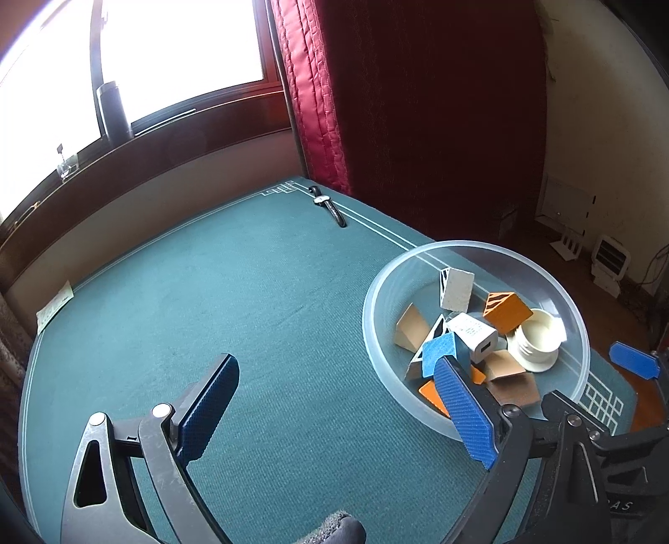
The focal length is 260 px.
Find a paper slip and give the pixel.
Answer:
[54,310]

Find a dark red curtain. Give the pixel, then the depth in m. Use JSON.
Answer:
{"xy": [376, 104], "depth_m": 0.392}

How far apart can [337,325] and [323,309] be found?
2.6 centimetres

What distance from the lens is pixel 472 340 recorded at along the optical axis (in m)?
0.175

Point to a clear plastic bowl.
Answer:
[376,293]

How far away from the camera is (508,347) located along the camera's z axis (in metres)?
0.195

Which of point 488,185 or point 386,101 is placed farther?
point 488,185

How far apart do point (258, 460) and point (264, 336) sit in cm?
12.2

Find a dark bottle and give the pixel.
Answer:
(112, 109)

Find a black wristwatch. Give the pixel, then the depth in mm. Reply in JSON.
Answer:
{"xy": [328, 205], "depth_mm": 415}

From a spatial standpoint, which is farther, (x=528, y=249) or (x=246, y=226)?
(x=528, y=249)

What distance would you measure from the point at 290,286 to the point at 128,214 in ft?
1.602

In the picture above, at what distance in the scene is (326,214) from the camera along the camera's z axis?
0.424 meters

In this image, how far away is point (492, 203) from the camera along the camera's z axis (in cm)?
81.3

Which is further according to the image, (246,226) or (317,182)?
(317,182)

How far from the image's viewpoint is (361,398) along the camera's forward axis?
18.9cm

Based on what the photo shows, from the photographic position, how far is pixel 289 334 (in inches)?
9.63

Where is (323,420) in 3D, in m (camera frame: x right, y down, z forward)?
(-0.009, 0.104, 0.178)

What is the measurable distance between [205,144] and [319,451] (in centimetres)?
62.6

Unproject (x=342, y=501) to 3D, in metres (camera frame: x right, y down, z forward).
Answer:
(0.005, 0.147, 0.128)

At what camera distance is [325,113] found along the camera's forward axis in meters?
0.401

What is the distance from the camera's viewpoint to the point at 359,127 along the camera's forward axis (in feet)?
1.329
